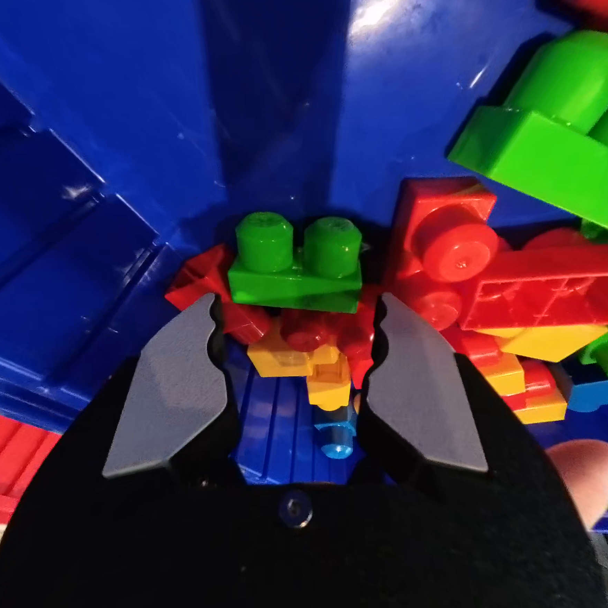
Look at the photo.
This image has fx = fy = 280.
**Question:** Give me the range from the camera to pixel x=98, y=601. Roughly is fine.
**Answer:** 4 centimeters

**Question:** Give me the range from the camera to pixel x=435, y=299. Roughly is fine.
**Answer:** 13 centimeters

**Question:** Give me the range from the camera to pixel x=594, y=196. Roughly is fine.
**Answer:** 9 centimeters

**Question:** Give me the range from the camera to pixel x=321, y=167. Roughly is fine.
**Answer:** 13 centimeters

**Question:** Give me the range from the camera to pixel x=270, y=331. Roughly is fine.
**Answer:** 18 centimeters

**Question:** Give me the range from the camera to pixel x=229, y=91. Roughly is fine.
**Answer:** 11 centimeters

